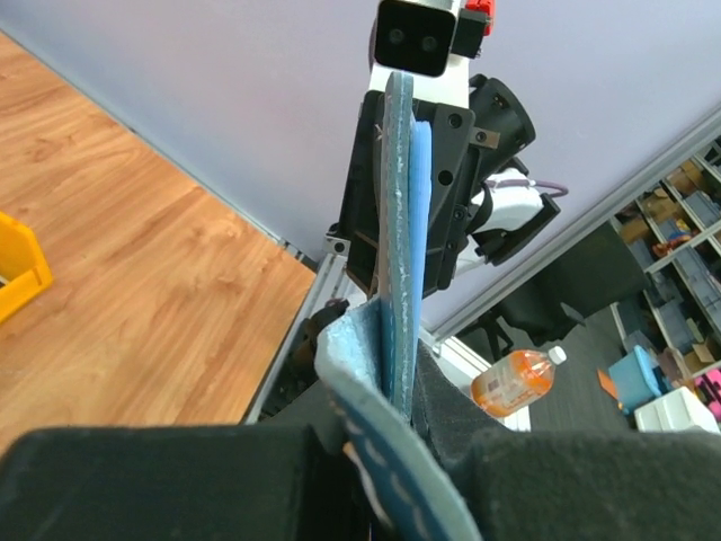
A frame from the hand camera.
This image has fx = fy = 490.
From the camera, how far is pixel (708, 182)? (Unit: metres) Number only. 5.41
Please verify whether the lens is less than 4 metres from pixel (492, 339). yes
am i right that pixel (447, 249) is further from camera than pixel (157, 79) no
